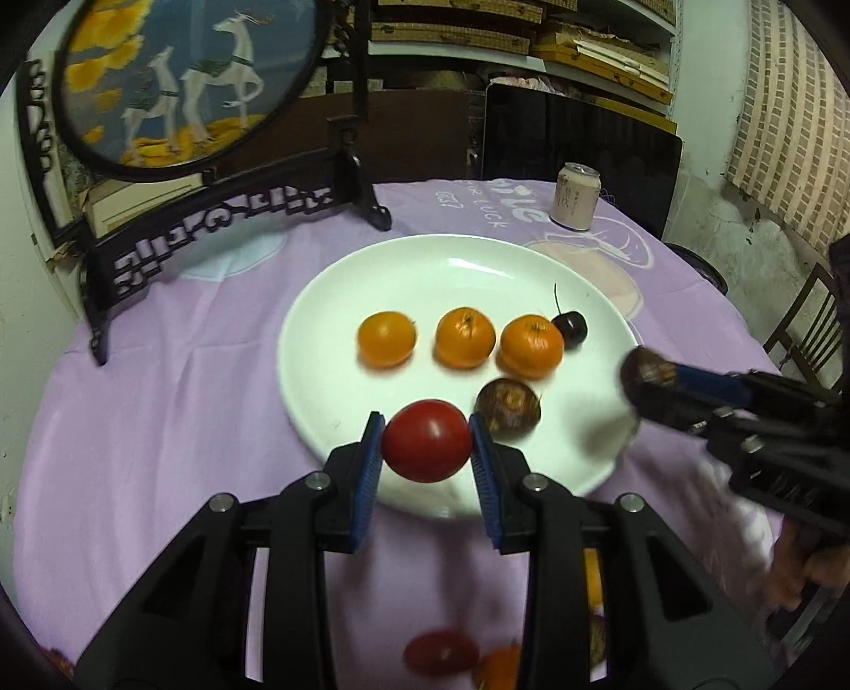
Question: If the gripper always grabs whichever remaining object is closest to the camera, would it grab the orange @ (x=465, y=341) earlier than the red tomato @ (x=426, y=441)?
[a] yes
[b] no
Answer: b

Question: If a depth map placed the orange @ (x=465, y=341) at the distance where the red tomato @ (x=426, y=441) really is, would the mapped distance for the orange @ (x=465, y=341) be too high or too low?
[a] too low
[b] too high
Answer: a

